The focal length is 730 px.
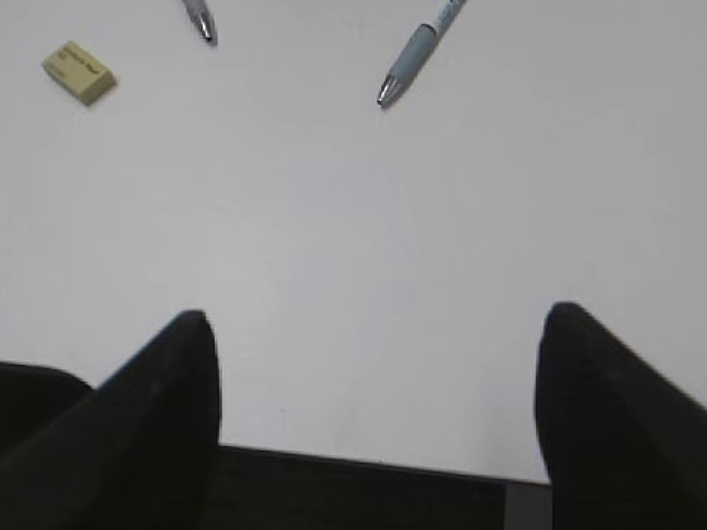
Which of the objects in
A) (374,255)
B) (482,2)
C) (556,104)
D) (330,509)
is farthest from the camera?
(482,2)

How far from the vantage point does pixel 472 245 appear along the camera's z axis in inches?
13.72

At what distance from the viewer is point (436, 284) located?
0.34 metres

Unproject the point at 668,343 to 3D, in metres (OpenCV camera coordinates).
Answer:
(0.140, 0.034, 0.325)

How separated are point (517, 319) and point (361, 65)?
162mm

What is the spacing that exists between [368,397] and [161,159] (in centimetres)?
16.1

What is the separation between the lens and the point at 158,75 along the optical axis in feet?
1.30

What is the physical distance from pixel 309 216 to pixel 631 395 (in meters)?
0.28

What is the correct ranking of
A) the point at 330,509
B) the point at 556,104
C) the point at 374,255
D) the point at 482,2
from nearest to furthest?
the point at 330,509 < the point at 374,255 < the point at 556,104 < the point at 482,2

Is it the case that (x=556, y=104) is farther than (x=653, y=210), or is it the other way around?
(x=556, y=104)

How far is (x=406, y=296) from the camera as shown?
0.34 meters

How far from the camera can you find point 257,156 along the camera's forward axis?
0.37 meters

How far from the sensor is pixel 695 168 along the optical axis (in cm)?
35.7

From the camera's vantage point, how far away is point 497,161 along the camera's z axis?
365 mm

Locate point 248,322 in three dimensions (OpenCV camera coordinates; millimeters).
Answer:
(-48, 26, 341)

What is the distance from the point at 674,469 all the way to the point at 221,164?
323mm

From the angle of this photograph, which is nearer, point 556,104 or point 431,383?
point 431,383

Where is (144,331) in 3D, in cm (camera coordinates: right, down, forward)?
(-9.4, 2.9, 34.3)

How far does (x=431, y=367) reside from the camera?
1.076 ft

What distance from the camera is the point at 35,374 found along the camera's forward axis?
1.112 ft

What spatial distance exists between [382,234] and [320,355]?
0.06 m

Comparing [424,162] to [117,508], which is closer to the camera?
[117,508]
